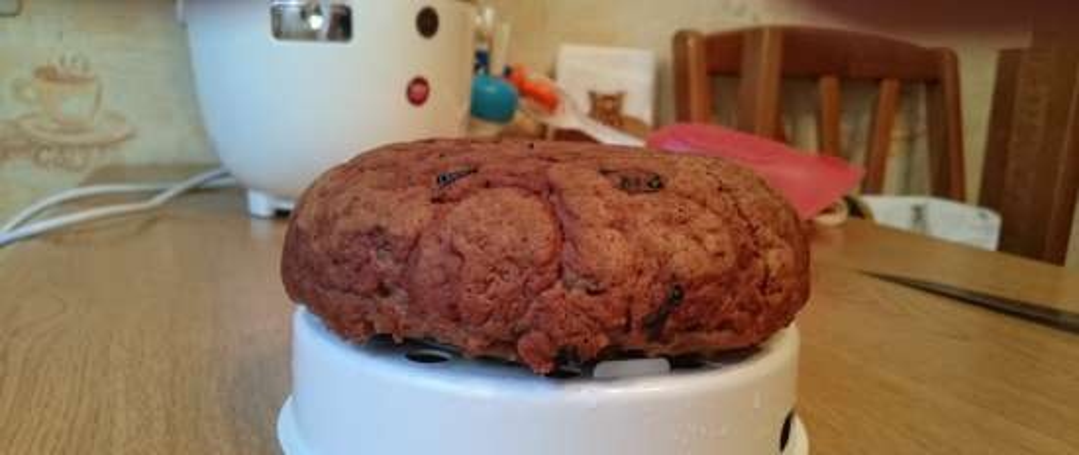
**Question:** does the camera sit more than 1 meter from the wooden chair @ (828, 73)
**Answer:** Yes

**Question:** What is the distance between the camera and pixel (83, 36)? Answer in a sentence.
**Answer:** The depth is 1.37 meters.

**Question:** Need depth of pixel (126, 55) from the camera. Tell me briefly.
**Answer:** Close to 1.39 meters.

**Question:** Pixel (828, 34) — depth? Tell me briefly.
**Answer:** About 1.67 meters from the camera.

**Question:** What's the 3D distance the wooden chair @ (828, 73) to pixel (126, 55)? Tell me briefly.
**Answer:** 0.92 meters

